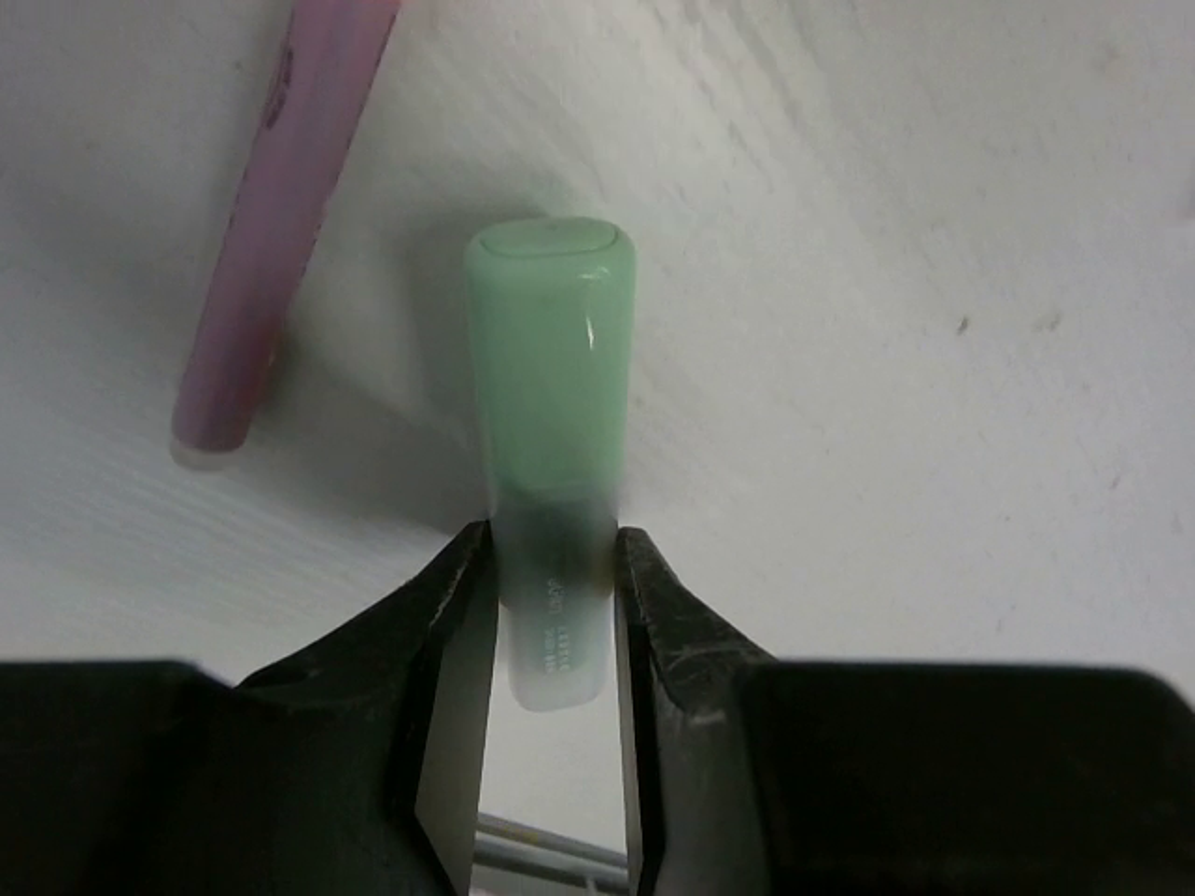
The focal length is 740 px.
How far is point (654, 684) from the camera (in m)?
0.07
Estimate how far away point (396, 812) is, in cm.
6.8
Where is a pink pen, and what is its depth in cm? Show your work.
Location: (281, 206)
Edges: (234, 204), (317, 233)
Apparent span = sqrt((317 - 234)**2 + (233 - 204)**2) = 88 px
Real span ~ 1.2 cm
Depth = focal length * real span / apparent span = 740 * 1.2 / 88 = 10.1 cm
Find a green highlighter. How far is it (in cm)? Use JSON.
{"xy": [551, 381], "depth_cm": 11.0}
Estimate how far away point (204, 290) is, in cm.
11.1
